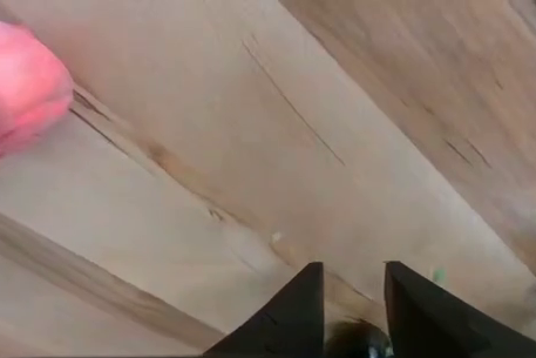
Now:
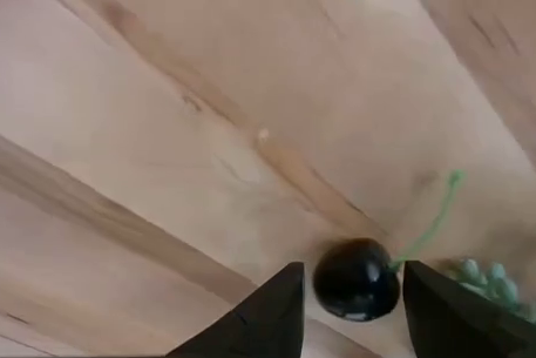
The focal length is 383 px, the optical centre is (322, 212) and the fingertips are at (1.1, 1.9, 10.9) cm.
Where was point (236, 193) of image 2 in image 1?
[252, 282]
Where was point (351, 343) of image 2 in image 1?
out of view
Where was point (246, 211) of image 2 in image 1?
[261, 297]
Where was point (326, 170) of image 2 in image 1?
[332, 262]
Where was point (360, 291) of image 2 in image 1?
out of view
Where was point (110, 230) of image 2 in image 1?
[143, 317]
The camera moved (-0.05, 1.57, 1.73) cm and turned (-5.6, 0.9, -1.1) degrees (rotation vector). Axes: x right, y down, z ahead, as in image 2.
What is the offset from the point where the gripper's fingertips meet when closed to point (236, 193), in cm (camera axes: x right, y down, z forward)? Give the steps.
In image 1: (252, 282)
Lens distortion: small
Without the rotation = (252, 282) rotated by (5.6, -0.9, 1.1) degrees = (246, 243)
Disparity in y = 243 - 193 = 50 px
Pixels from centre = 243 - 212 = 31 px
Depth = (focal length * move down - pixels from centre * move ahead) / disparity = (383 * 1.57 - 31 * 1.73) / 50 = (601.31 - 53.63) / 50 = 547.68 / 50 = 11.0 cm
Right of the camera = (x - centre x) * depth / focal length = (236 - 322) * 11.0 / 383 = -2.5 cm
Down from the camera = (y - centre y) * depth / focal length = (193 - 212) * 11.0 / 383 = -0.5 cm
From the fingertips = (right, down, depth) - fingertips = (-2.5, -0.5, 11.0) - (1.1, 1.9, 10.9) = (-3.6, -2.4, 0.1) cm
If I closed now, would that point be between the fingertips? no
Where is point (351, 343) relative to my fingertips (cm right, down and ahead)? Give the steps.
In image 1: out of view, so can't triangulate
Estimated depth ~ 15.5 cm
Right of the camera = (x - centre x) * depth / focal length = (351 - 322) * 15.5 / 383 = 1.2 cm
Down from the camera = (y - centre y) * depth / focal length = (343 - 212) * 15.5 / 383 = 5.3 cm
From the fingertips = (right, down, depth) - fingertips = (1.2, 5.3, 15.5) - (1.1, 1.9, 10.9) = (0.1, 3.4, 4.6) cm
If I closed now, would that point be between the fingertips? no
